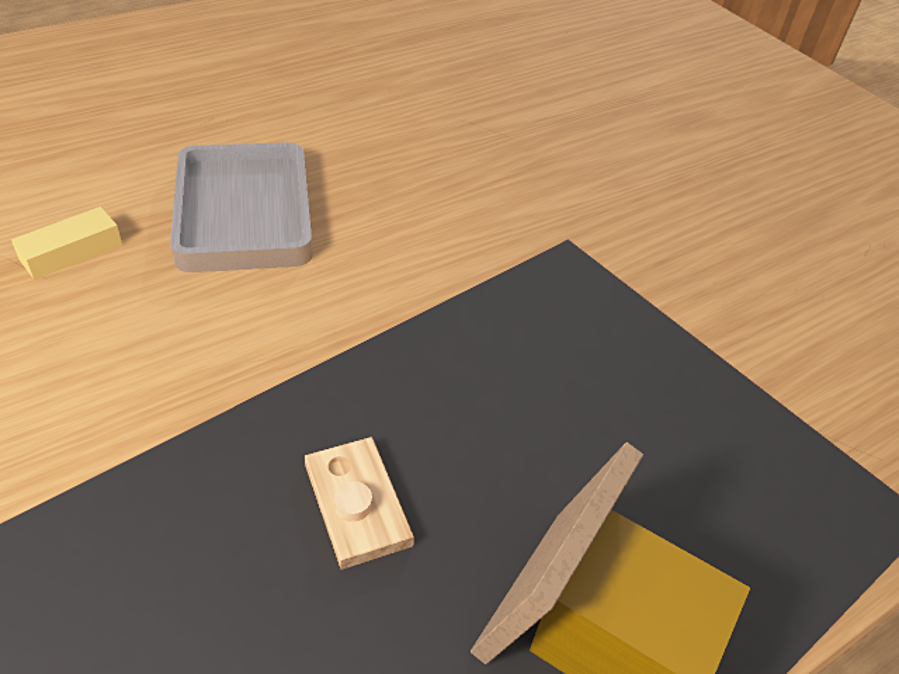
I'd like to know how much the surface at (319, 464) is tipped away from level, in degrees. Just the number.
0
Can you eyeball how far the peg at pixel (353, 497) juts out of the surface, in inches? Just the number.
0.3
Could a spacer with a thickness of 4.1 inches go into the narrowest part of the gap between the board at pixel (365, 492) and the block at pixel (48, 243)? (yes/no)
Yes.
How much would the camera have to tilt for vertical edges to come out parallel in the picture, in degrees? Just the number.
46
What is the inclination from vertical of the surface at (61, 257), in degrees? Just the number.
0
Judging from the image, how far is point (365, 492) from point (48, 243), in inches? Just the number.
10.6
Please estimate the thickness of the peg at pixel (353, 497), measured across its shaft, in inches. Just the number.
0.7
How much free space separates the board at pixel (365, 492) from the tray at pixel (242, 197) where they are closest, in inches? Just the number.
6.0
